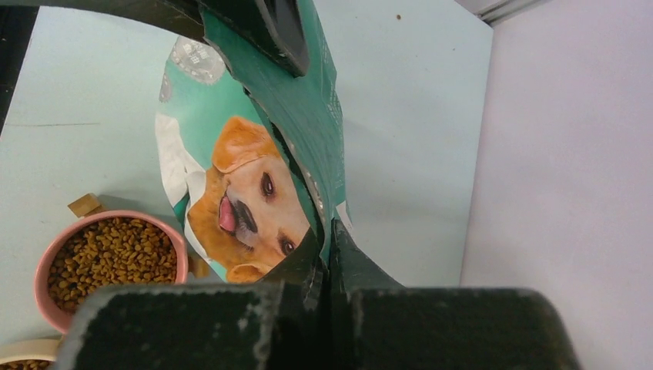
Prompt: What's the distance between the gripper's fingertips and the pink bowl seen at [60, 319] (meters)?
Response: The gap is 0.314 m.

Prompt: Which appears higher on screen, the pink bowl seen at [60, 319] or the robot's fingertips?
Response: The robot's fingertips are higher in the photo.

